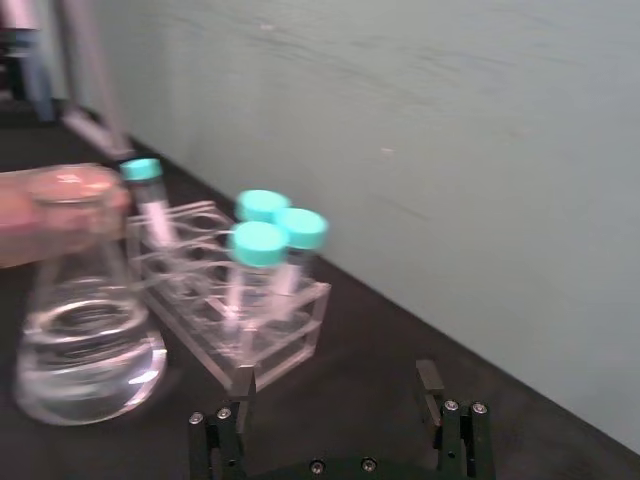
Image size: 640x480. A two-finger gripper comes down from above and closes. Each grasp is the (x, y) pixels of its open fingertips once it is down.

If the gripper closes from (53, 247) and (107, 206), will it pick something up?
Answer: No

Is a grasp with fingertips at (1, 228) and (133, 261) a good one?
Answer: Yes

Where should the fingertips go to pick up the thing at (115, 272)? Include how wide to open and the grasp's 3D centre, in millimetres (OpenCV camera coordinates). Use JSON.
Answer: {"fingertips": [[11, 249], [144, 227]], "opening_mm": 64, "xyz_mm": [-128, -2, 214]}

